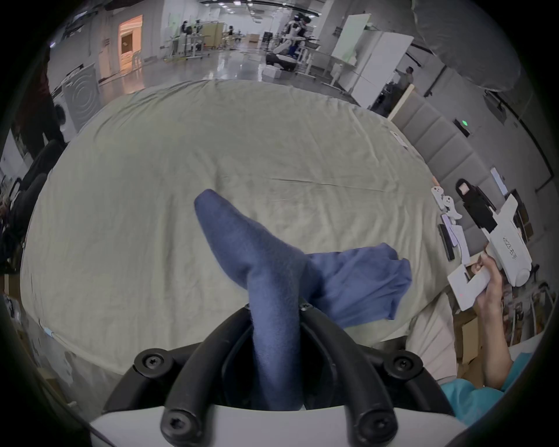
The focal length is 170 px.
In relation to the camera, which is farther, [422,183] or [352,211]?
[422,183]

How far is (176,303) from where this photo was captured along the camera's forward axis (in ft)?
0.67

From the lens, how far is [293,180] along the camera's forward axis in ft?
1.21

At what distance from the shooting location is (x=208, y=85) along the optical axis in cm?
57.2

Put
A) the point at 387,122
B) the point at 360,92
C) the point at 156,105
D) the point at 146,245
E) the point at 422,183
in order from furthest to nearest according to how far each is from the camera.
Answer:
the point at 360,92 → the point at 387,122 → the point at 422,183 → the point at 156,105 → the point at 146,245

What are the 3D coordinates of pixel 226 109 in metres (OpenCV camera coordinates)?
(-0.185, -0.398, 0.469)

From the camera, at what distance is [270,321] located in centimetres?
7.6

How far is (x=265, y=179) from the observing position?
13.88 inches

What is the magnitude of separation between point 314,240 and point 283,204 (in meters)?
0.10

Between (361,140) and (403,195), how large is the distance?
28.0 centimetres

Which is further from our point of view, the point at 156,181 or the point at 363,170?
the point at 363,170

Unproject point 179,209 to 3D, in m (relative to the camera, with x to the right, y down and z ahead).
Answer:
(-0.187, -0.027, 0.274)

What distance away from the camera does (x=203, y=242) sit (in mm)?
259

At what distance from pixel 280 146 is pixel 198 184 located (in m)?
0.24

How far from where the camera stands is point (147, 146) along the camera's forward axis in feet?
1.07

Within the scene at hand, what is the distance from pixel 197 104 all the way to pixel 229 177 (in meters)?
0.41

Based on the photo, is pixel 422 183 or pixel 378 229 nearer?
pixel 378 229

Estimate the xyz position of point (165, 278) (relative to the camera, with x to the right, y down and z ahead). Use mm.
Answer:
(-183, 86, 216)

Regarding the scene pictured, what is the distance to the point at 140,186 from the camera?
0.27 m

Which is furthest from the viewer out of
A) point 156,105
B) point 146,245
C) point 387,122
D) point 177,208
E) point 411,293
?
point 387,122

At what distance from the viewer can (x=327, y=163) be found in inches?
17.23

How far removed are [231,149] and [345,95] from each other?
3.76 m

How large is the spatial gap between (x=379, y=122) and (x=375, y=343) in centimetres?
115.5
